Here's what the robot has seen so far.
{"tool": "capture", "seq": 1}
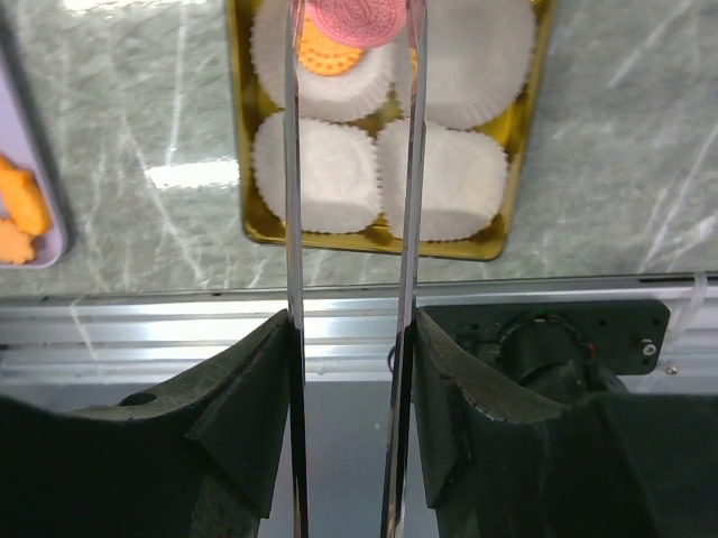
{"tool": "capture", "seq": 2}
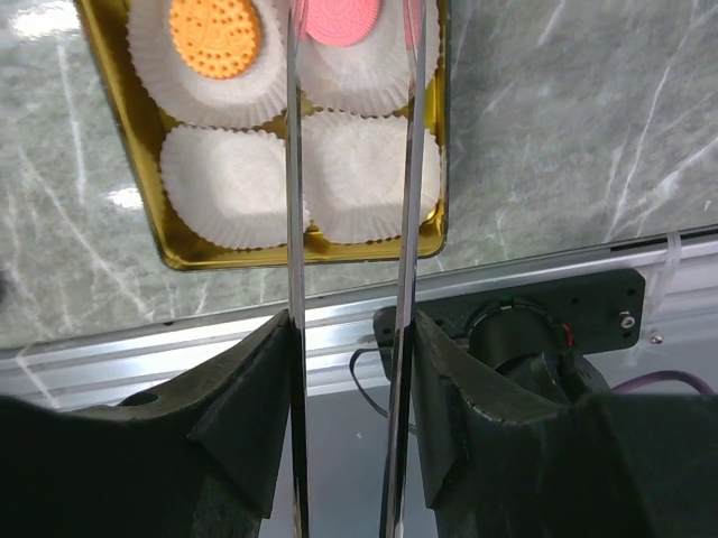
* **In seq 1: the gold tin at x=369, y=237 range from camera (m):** 0.311
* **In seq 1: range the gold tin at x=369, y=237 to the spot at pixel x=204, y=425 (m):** 0.248
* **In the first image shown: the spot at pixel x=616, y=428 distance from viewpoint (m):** 0.032
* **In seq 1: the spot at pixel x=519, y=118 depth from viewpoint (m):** 0.267
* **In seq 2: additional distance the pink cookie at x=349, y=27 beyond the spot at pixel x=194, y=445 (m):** 0.173
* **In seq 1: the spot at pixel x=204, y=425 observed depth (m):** 0.069
